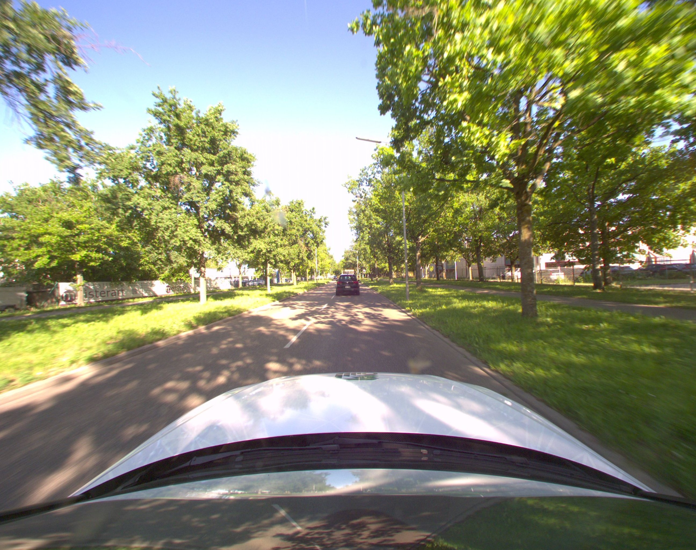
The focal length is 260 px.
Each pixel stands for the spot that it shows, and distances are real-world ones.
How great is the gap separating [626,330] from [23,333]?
52.7ft

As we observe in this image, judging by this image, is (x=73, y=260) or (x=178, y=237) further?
(x=73, y=260)

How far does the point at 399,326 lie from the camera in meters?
7.65

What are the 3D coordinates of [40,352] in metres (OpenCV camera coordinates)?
(-6.88, 1.72, 5.74)

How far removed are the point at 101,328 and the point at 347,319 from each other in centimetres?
796

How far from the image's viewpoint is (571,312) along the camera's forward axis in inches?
287

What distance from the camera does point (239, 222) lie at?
13915 millimetres

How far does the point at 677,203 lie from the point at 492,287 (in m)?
9.83

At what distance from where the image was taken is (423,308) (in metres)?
10.3

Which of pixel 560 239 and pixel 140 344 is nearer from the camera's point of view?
pixel 140 344

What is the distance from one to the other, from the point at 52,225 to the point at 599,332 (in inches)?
991

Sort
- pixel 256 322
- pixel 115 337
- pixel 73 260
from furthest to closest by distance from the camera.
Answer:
pixel 73 260
pixel 256 322
pixel 115 337

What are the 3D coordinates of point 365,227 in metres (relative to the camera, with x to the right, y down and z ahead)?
(1.35, -4.93, 28.26)

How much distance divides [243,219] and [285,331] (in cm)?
876

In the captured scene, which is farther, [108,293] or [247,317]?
[108,293]

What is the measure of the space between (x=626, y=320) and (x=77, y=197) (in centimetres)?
1288

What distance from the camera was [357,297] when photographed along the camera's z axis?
1777cm

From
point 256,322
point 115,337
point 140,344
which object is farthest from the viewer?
point 256,322

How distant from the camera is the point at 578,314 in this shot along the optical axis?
23.3 feet

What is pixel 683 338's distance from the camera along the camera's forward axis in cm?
471

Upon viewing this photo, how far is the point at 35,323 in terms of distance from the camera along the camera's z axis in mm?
9985

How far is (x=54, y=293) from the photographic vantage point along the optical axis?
62.7 ft

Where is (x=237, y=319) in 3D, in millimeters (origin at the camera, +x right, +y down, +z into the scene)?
(-4609, 1834, 10384)
